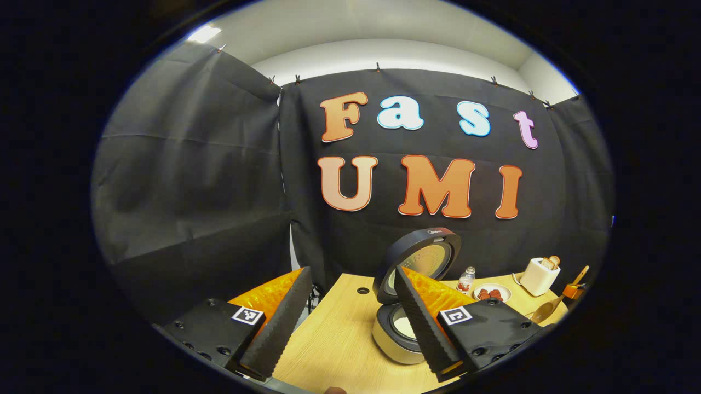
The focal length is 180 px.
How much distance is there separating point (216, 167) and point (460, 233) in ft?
3.654

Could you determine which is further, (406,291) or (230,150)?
(230,150)

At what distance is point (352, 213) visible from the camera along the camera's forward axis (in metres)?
0.891

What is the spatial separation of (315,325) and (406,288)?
55.4cm

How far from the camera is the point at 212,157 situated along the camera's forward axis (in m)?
0.505

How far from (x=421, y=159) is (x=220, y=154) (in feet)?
2.855

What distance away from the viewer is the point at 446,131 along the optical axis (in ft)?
2.278

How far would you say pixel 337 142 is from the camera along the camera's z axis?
852mm

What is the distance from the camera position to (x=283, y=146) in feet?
3.060

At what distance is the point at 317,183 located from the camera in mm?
964

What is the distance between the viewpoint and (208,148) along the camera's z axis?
0.481m

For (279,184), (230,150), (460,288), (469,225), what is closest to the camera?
(460,288)

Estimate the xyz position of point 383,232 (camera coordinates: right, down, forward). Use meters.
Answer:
(0.167, 0.189, 0.852)

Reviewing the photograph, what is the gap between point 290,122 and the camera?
0.908 meters

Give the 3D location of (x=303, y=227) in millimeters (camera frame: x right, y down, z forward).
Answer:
(-280, 189, 1012)

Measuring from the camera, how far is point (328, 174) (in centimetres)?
89.6

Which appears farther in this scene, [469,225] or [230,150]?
[469,225]

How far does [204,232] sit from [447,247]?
76.3 cm

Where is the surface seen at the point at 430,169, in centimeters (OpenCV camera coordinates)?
(36.6, -15.4, 72.9)

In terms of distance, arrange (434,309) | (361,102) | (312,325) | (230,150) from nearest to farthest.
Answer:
(434,309), (312,325), (230,150), (361,102)

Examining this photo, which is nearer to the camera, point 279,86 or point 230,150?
point 230,150

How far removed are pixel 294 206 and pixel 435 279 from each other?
84.1 centimetres

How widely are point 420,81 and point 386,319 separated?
1.176 meters
